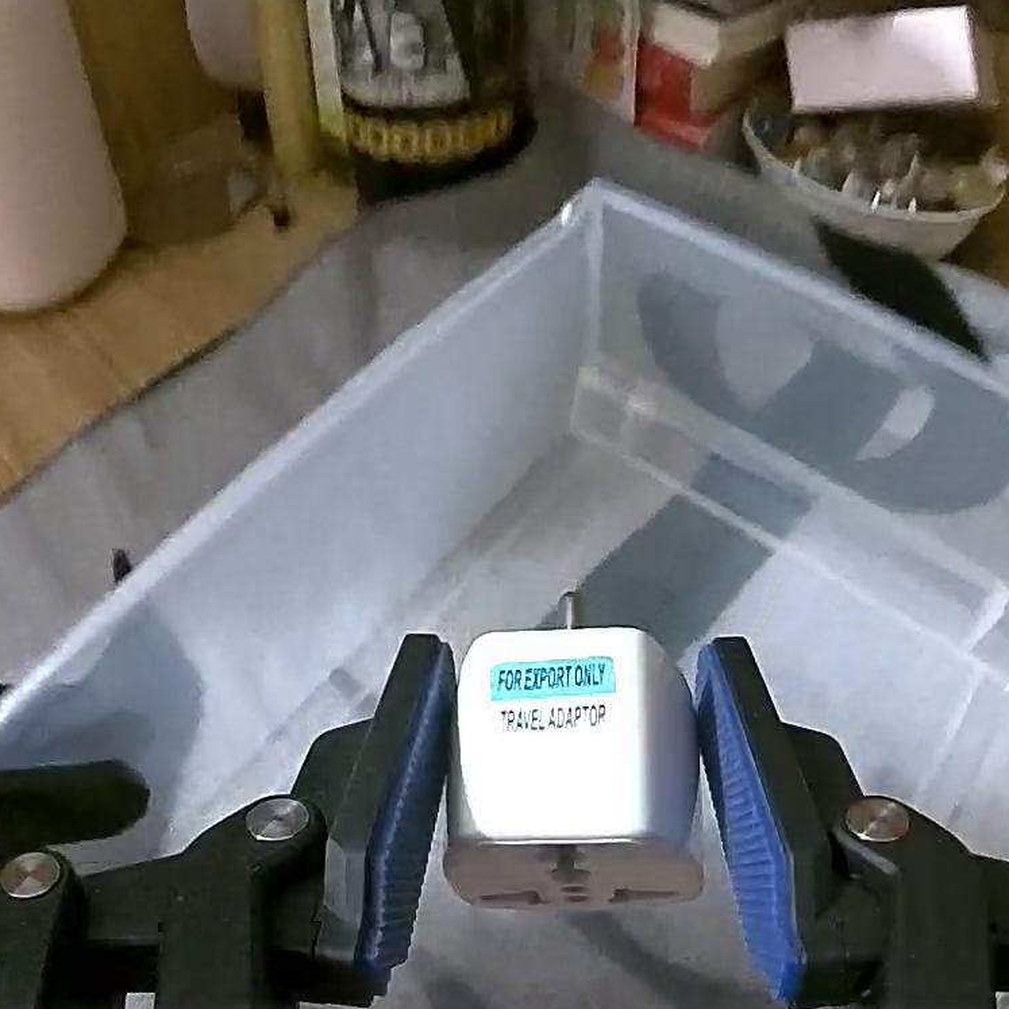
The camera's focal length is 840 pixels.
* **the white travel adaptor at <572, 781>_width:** 3 centimetres
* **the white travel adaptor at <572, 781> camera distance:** 9 centimetres
